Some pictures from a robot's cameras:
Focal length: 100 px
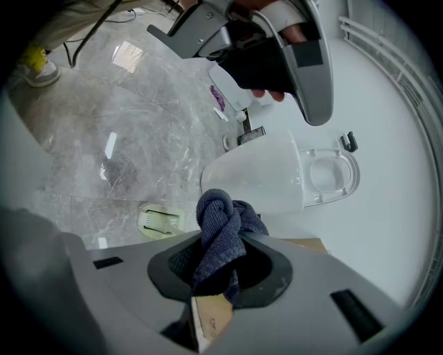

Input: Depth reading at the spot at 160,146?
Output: I'd estimate 14.9 inches.
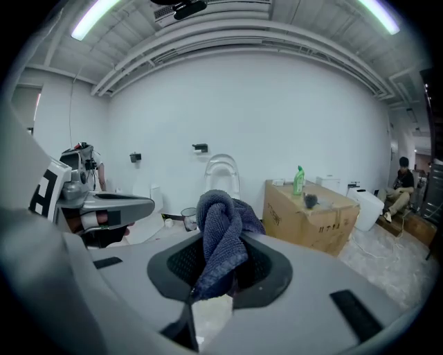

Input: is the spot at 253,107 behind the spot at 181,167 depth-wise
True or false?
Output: False
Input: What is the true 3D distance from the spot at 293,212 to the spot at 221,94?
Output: Best guess: 57.4 inches.
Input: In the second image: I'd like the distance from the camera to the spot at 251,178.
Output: Around 51.0 inches.
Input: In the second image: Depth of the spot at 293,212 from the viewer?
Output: The depth is 23.6 inches.
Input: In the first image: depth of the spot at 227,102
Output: The camera is 40.8 inches from the spot at 227,102.
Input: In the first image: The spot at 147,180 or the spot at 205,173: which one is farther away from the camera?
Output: The spot at 205,173, it's more distant.
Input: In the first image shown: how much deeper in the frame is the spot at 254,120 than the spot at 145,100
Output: The spot at 254,120 is farther by 35.7 inches.
